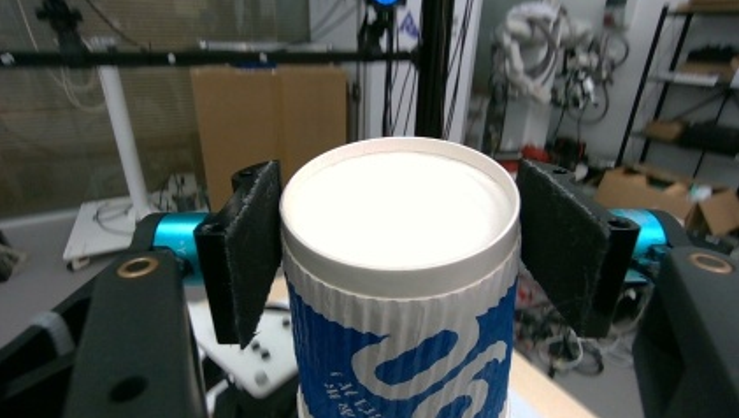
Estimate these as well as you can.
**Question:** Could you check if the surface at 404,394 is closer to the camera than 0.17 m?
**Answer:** Yes.

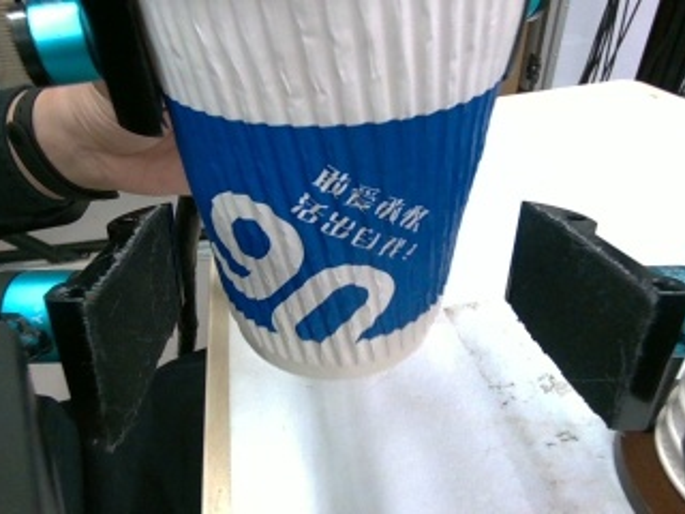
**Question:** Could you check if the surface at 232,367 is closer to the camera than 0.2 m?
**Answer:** No.

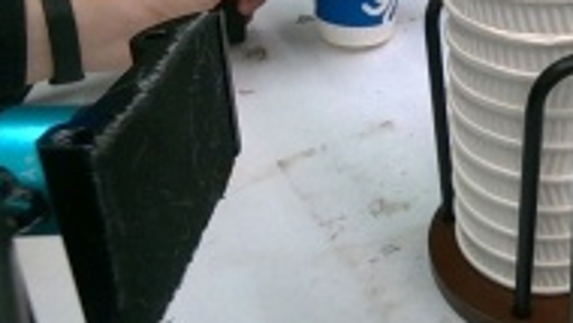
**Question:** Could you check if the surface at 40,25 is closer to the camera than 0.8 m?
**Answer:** Yes.

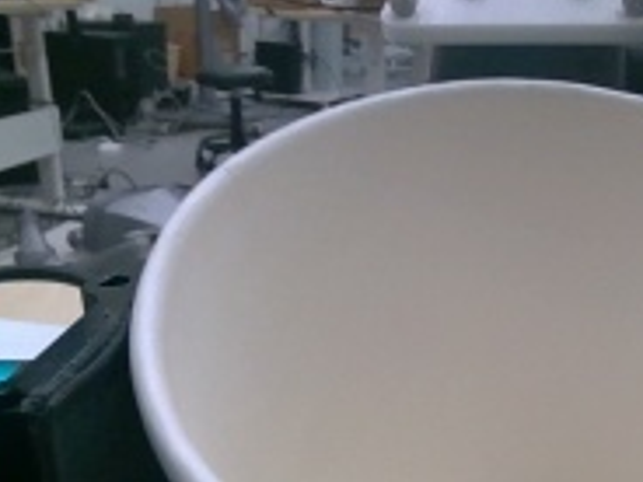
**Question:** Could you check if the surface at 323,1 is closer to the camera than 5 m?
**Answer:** Yes.

